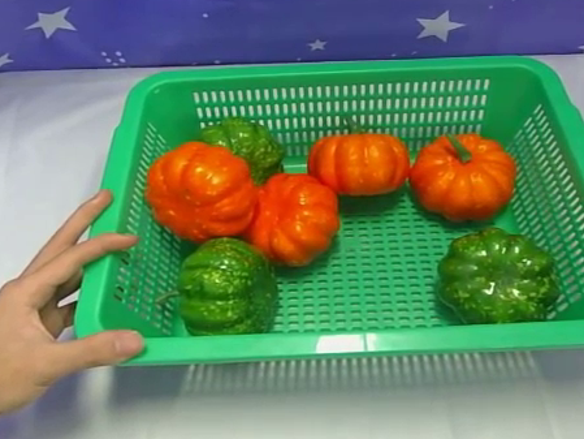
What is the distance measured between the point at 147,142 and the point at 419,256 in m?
0.242

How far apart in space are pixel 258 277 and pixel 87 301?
0.364ft

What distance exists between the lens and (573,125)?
1.441ft

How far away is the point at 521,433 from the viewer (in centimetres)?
42.4

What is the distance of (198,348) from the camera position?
1.188ft

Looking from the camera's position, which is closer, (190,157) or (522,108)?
(190,157)

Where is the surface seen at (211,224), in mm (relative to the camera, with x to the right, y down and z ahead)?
(-57, 3, 434)

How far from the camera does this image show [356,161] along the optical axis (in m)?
0.469

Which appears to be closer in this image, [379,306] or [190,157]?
[190,157]

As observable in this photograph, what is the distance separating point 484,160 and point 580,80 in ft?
0.745

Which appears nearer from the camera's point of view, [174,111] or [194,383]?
[194,383]

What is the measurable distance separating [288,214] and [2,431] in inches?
10.24

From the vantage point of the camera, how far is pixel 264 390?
452mm

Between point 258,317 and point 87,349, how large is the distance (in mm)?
117

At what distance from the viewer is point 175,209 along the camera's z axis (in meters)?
0.434

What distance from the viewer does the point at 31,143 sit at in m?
0.604

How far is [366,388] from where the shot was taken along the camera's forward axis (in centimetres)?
44.9

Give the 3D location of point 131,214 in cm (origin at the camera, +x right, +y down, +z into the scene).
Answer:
(-11.4, -0.5, 44.1)

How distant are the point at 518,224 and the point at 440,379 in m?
0.151

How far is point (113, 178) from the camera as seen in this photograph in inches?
17.10

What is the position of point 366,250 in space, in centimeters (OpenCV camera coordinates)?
(6.2, 2.7, 50.6)
